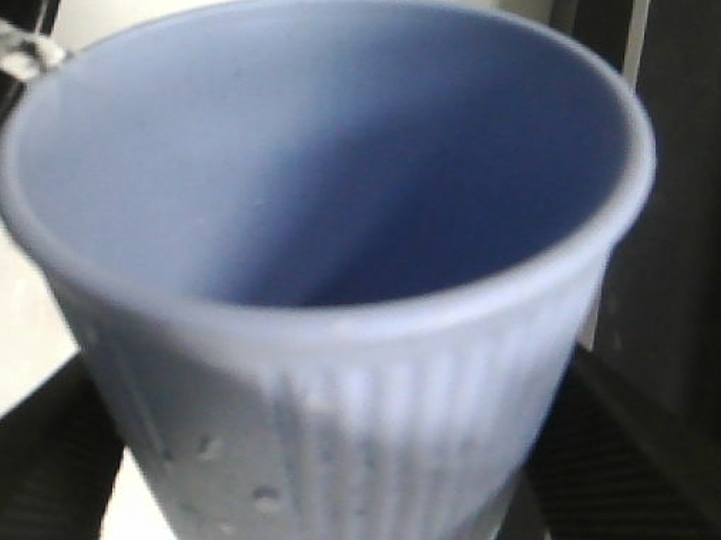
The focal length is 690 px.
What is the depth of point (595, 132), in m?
0.087
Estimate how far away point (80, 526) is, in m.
0.092
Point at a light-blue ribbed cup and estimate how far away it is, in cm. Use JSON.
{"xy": [320, 222], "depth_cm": 12.9}
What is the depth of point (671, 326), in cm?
31.0
